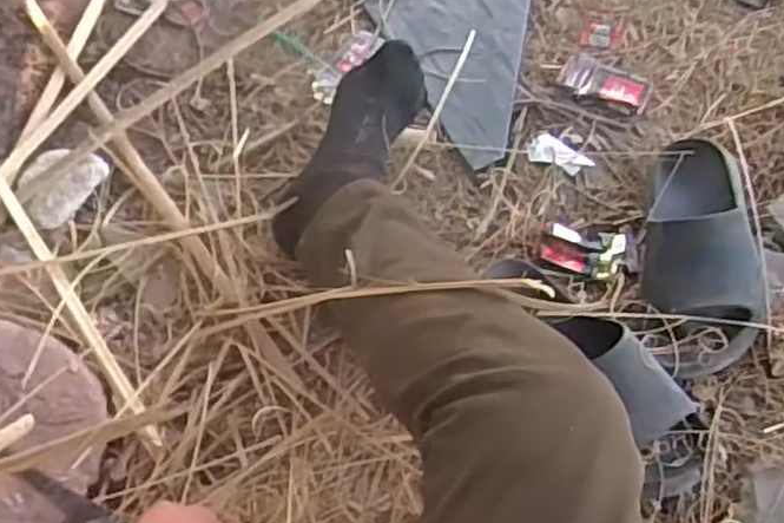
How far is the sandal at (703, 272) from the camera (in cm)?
86.2
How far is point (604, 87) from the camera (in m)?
0.994
